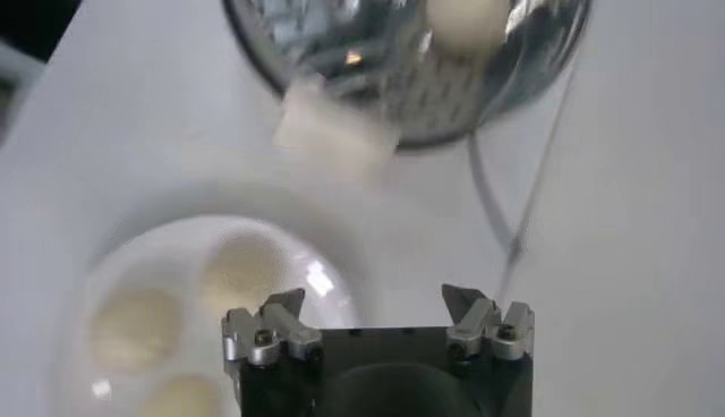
Operator: Range to the surface at (24, 145)? Round it.
Robot: ~38 centimeters
Operator: Measure the surface at (283, 33) to the surface at (326, 288), straight line. Round it.
Robot: ~27 centimeters
Operator: Tell me the distance between the camera and the surface at (162, 303). Round it.
Robot: ~40 centimeters
Operator: Am I right that the surface at (283, 33) is closer to the camera than the surface at (576, 215), or not? Yes or no?
Robot: yes
Operator: Next: the surface at (147, 351) or the surface at (564, 119), which is closer to the camera?
Robot: the surface at (147, 351)
